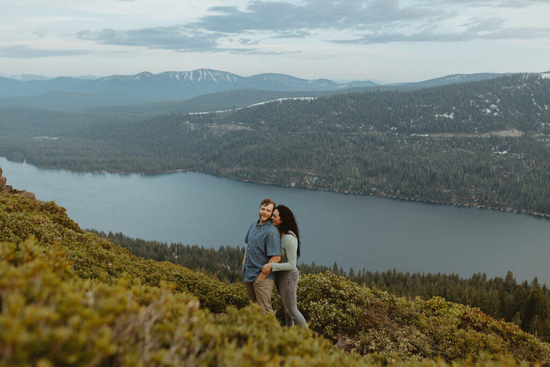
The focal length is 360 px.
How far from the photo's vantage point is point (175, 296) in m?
6.26

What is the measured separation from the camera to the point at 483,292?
5197 cm

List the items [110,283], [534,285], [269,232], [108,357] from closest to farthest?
[108,357]
[269,232]
[110,283]
[534,285]

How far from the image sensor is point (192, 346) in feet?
14.9

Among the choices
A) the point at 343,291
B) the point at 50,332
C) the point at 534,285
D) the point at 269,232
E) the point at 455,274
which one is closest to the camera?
the point at 50,332

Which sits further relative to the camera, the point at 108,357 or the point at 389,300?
the point at 389,300

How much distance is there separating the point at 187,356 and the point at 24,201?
18.1 m

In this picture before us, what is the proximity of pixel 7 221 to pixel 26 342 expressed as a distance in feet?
40.3

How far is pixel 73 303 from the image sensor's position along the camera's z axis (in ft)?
12.6

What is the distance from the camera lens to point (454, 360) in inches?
479

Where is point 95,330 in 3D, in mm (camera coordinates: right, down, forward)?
(-1846, 1514, 3691)

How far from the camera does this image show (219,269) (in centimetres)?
7256

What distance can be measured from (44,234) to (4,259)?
1001 centimetres

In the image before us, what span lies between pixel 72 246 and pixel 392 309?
13620 millimetres

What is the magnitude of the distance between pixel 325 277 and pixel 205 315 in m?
8.54

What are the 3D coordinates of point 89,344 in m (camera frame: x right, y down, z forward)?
(-1.84, 1.59, 3.54)

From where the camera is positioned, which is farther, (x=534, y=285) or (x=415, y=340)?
(x=534, y=285)

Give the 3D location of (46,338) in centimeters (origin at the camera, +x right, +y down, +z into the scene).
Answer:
(-207, 140, 324)

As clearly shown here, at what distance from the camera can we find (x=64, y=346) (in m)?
3.42

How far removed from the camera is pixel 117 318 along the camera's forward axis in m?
4.09

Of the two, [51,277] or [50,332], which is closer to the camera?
[50,332]

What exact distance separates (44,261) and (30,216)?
34.6 ft

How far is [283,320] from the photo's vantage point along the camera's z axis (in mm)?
12680
